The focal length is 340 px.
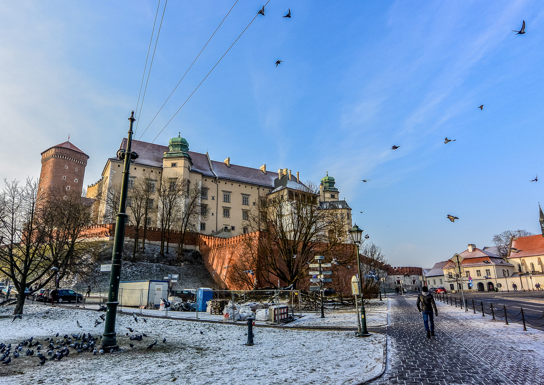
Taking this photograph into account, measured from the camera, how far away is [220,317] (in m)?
19.4

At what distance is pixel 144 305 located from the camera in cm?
2459

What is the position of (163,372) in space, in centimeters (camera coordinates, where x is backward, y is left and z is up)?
(-675, 217, -360)

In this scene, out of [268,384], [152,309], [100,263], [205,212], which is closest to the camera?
[268,384]

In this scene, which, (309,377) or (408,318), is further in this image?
(408,318)

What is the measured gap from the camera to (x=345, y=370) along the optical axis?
6.62 meters

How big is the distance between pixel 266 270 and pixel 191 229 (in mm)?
24679

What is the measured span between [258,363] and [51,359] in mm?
4870

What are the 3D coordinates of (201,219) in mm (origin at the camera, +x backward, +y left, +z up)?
(-56156, 11753, -4543)

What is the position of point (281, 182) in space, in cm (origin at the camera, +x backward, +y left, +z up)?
(-6669, -181, 204)

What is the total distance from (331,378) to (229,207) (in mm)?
54621

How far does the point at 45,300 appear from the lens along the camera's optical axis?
28.9 metres

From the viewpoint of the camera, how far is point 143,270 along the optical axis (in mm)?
39500

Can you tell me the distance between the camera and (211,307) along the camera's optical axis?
21.6 m

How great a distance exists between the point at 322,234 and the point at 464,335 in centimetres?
1945

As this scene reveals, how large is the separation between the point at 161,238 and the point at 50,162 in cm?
5002

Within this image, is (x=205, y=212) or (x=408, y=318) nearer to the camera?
(x=408, y=318)

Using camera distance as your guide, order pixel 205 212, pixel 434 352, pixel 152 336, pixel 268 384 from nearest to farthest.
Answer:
pixel 268 384 < pixel 434 352 < pixel 152 336 < pixel 205 212

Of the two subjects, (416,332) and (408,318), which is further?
(408,318)

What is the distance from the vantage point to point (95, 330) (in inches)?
514

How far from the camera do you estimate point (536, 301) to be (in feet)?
94.3

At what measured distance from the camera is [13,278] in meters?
18.2

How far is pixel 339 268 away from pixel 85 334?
2428cm
